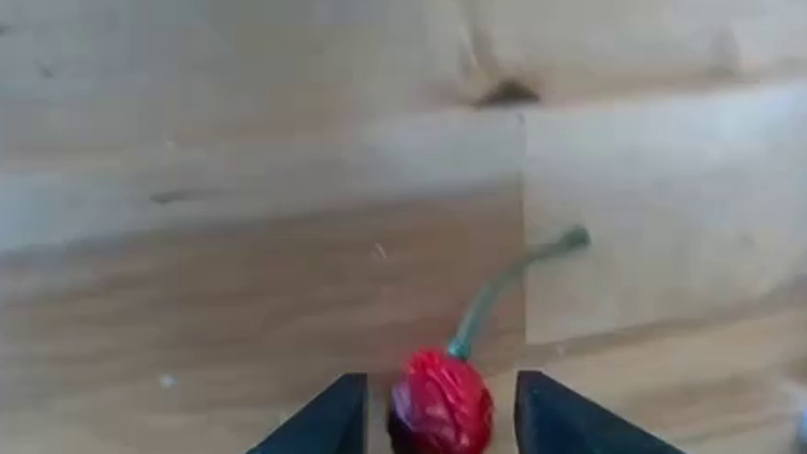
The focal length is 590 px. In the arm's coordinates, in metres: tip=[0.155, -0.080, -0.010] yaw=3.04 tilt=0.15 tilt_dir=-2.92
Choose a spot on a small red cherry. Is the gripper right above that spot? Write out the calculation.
Small red cherry: pixel (440, 424)
Spot straight below the gripper: (452, 397)
Gap right in the image ~ -0.003 m
Gap up in the image ~ -0.003 m
Image right, in the arm's axes = (cos(yaw), sin(yaw)) = (cos(3.04), sin(3.04)) = (-0.995, 0.101)
Image up, in the arm's axes = (-sin(yaw), cos(yaw)) = (-0.101, -0.995)
Move = gap right * image right + gap up * image up = -0.003 * (-0.995, 0.101) + (-0.003) * (-0.101, -0.995) = (0.003, 0.003) m
Goal = tip + move = (0.155, -0.080) + (0.003, 0.003) = (0.158, -0.077) m
Distance to move = sqrt(0.003**2 + 0.003**2) = 0.004 m
Lined up (within 0.02 m)? 0.004 < 0.02, so yes
